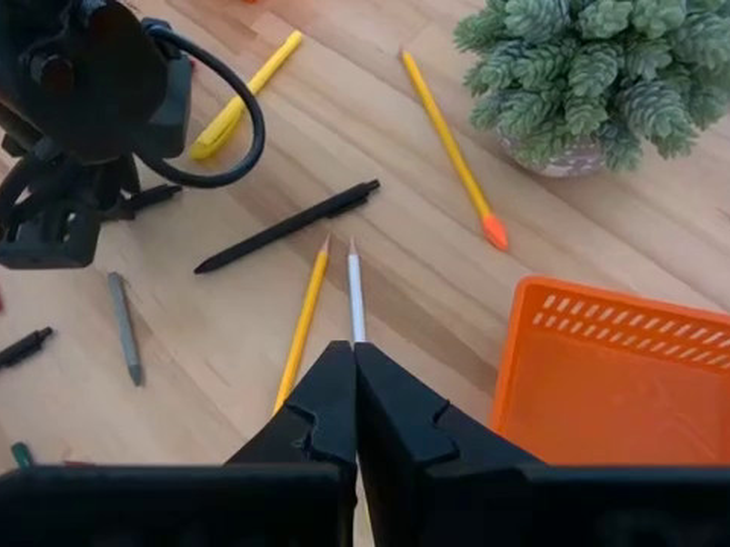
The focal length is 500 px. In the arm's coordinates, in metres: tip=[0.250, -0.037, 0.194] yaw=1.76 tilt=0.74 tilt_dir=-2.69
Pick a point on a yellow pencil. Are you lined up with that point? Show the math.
Yellow pencil: at (493, 230)
Spot straight below the gripper: (406, 421)
Gap right in the picture ≈ 0.063 m
Gap up in the picture ≈ 0.117 m
Picture right, in the arm's axes = (cos(yaw), sin(yaw)) = (cos(1.76), sin(1.76)) = (-0.188, 0.982)
Picture up, in the arm's axes = (-sin(yaw), cos(yaw)) = (-0.982, -0.188)
Move = gap right × picture right + gap up × picture up = 0.063 × (-0.188, 0.982) + 0.117 × (-0.982, -0.188) = (-0.127, 0.040) m
Target = tip + move = (0.250, -0.037) + (-0.127, 0.040) = (0.123, 0.003) m
Distance to move = √((-0.127)² + 0.040²) = 0.133 m
Lined up (within 0.02 m)? 0.133 ≥ 0.02, so no
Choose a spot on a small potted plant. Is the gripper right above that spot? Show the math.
Small potted plant: at (603, 75)
Spot straight below the gripper: (406, 421)
Gap right in the picture ≈ 0.102 m
Gap up in the picture ≈ 0.139 m
Picture right, in the arm's axes = (cos(yaw), sin(yaw)) = (cos(1.76), sin(1.76)) = (-0.188, 0.982)
Picture up, in the arm's axes = (-sin(yaw), cos(yaw)) = (-0.982, -0.188)
Move = gap right × picture right + gap up × picture up = 0.102 × (-0.188, 0.982) + 0.139 × (-0.982, -0.188) = (-0.156, 0.074) m
Target = tip + move = (0.250, -0.037) + (-0.156, 0.074) = (0.094, 0.037) m
Distance to move = √((-0.156)² + 0.074²) = 0.173 m
Lined up (within 0.02 m)? 0.173 ≥ 0.02, so no
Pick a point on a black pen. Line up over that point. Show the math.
Black pen: at (349, 199)
Spot straight below the gripper: (406, 421)
Gap right in the picture ≈ -0.029 m
Gap up in the picture ≈ 0.149 m
Picture right, in the arm's axes = (cos(yaw), sin(yaw)) = (cos(1.76), sin(1.76)) = (-0.188, 0.982)
Picture up, in the arm's axes = (-sin(yaw), cos(yaw)) = (-0.982, -0.188)
Move = gap right × picture right + gap up × picture up = -0.029 × (-0.188, 0.982) + 0.149 × (-0.982, -0.188) = (-0.141, -0.056) m
Target = tip + move = (0.250, -0.037) + (-0.141, -0.056) = (0.109, -0.093) m
Distance to move = √((-0.141)² + (-0.056)²) = 0.152 m
Lined up to begin with (within 0.02 m)? 0.152 ≥ 0.02, so no
